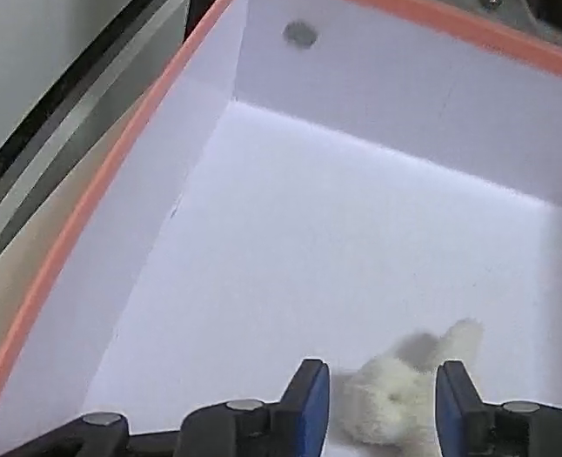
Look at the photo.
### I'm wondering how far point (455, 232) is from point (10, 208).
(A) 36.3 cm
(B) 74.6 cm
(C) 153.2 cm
(A) 36.3 cm

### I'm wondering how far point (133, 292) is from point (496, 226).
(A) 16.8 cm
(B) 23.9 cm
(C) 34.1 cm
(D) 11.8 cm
(B) 23.9 cm

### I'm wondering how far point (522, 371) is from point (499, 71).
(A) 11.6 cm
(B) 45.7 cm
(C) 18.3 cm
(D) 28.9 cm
(C) 18.3 cm

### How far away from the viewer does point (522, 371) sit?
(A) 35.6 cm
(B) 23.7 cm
(A) 35.6 cm

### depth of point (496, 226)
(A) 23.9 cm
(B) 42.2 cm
(B) 42.2 cm

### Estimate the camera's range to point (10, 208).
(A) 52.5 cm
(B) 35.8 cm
(A) 52.5 cm

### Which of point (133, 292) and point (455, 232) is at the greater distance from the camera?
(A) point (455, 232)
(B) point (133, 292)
(A) point (455, 232)

